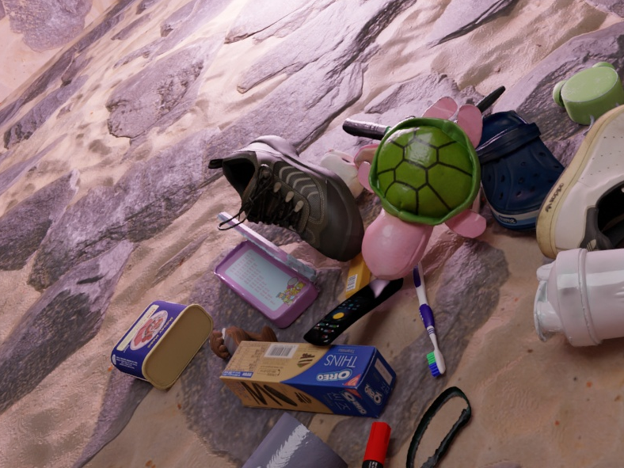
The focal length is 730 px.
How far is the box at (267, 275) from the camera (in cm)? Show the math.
Edges: (233, 228), (317, 296)
Actual span across the line of sight ≈ 15.0 cm
Span in the image = sqrt((317 - 233)^2 + (296 - 228)^2) = 108 px
Distance from the camera = focal length * actual span / span in the image = 730 * 15.0 / 108 = 101.4 cm
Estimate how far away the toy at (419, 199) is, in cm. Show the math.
Edges: (476, 106), (377, 279)
Actual span across the line of sight ≈ 24.4 cm
Span in the image = sqrt((476 - 377)^2 + (279 - 106)^2) = 199 px
Distance from the camera = focal length * actual span / span in the image = 730 * 24.4 / 199 = 89.5 cm
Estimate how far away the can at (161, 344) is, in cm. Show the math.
Edges: (195, 303), (139, 379)
Actual span across the line of sight ≈ 12.9 cm
Span in the image = sqrt((195 - 139)^2 + (379 - 303)^2) = 94 px
Distance from the camera = focal length * actual span / span in the image = 730 * 12.9 / 94 = 100.2 cm
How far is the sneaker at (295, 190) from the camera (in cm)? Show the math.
Edges: (210, 159), (354, 257)
Actual span across the line of sight ≈ 22.8 cm
Span in the image = sqrt((354 - 210)^2 + (257 - 159)^2) = 174 px
Distance from the camera = focal length * actual span / span in the image = 730 * 22.8 / 174 = 95.7 cm
